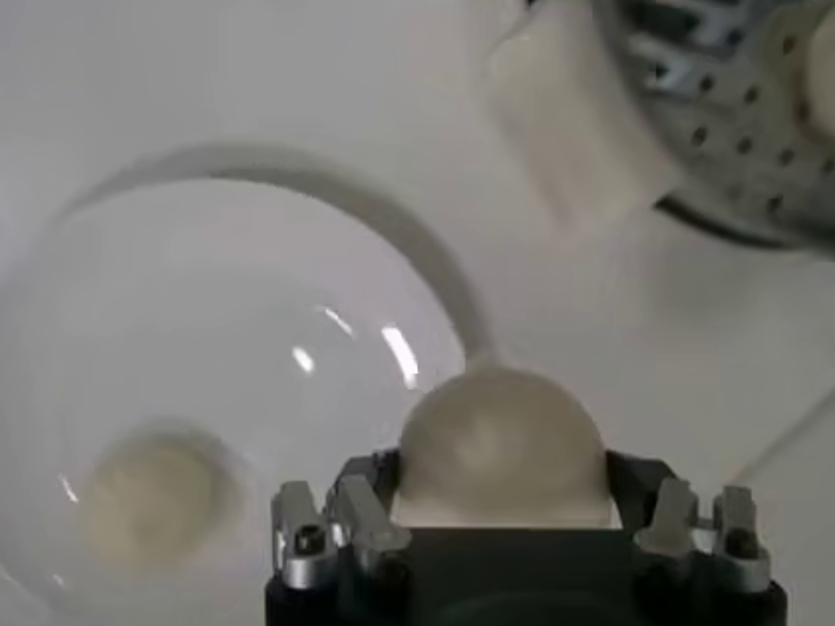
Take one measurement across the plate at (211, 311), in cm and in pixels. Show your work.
True span ≈ 31.3 cm
Edges: (44, 600), (318, 200)
Span in the image = √((318 − 44)² + (600 − 200)²) = 485 px
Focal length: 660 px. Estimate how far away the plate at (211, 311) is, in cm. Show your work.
Depth = focal length × true span / span in the image = 660 × 31.3 / 485 = 42.6 cm
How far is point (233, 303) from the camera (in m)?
0.409
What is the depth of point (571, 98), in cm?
24.2
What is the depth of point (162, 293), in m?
0.399
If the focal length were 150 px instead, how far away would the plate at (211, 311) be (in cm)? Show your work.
Depth = focal length × true span / span in the image = 150 × 31.3 / 485 = 9.7 cm
